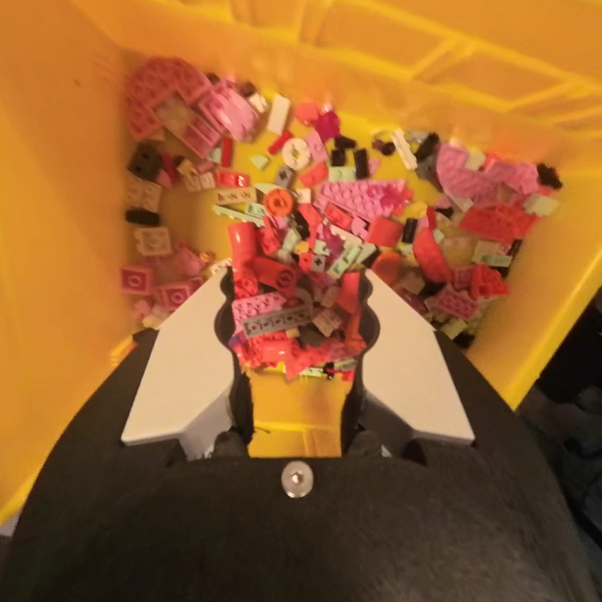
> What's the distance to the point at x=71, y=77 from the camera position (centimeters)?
~10.2 cm
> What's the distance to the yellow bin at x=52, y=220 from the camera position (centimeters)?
~10.8 cm
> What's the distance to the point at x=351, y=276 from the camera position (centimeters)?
~17.4 cm
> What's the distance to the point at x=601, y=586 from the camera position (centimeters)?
~181.8 cm
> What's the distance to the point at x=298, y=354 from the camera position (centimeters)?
~19.8 cm
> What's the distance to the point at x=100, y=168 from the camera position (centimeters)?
~12.7 cm
